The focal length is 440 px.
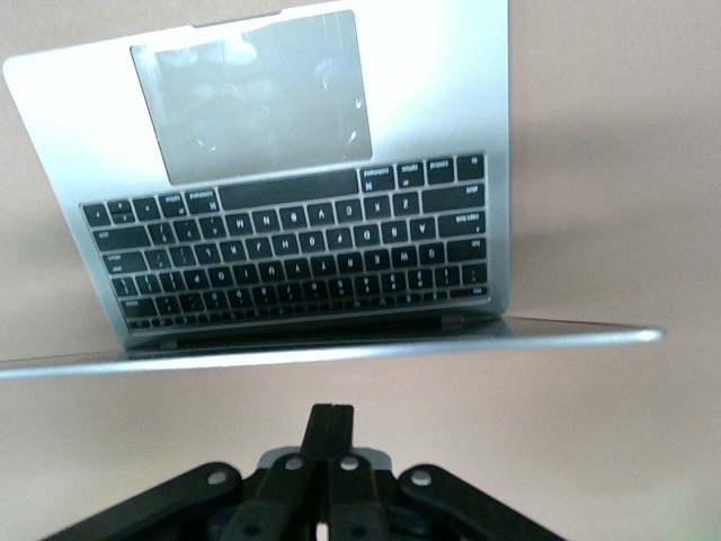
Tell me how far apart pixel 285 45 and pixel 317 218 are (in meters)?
0.105

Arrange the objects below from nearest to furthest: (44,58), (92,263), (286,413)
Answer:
(44,58) → (92,263) → (286,413)

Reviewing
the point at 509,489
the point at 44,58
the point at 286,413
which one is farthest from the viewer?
the point at 509,489

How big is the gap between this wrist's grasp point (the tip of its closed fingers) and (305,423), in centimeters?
22.2

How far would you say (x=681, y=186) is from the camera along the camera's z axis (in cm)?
28.1

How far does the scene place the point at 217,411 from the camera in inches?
14.61

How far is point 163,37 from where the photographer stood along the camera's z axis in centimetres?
25.4

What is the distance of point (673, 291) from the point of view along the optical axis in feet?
1.018

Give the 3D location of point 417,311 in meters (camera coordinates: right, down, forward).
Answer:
(0.039, 0.029, 0.318)

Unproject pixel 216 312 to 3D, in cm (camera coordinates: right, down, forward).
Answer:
(-11.0, 3.0, 32.7)

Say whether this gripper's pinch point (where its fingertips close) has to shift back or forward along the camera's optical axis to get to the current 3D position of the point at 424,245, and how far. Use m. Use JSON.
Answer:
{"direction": "forward", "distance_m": 0.133}

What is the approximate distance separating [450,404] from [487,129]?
0.217 metres

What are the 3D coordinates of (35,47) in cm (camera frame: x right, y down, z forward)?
(-20.0, -13.7, 26.5)

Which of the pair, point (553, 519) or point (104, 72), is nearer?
point (104, 72)

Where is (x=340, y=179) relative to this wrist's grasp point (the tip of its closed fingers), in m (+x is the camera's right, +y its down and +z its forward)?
(-0.004, -0.119, 0.118)

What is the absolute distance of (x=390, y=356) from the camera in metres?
0.342

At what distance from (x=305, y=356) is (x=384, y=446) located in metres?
0.127

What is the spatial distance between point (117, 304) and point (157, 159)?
12.0cm

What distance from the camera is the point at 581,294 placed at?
31.4cm

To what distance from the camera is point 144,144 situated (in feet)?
0.913

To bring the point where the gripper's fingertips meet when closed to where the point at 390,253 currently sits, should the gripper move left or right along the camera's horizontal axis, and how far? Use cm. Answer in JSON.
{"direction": "right", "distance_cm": 2.9}

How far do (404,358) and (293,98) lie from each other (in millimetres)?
205

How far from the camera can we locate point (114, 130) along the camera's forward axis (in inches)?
10.86

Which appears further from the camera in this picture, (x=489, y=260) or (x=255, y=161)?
(x=489, y=260)

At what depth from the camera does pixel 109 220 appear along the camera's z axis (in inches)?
11.81

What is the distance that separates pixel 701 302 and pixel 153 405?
0.439 m

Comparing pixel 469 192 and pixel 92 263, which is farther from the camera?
pixel 92 263
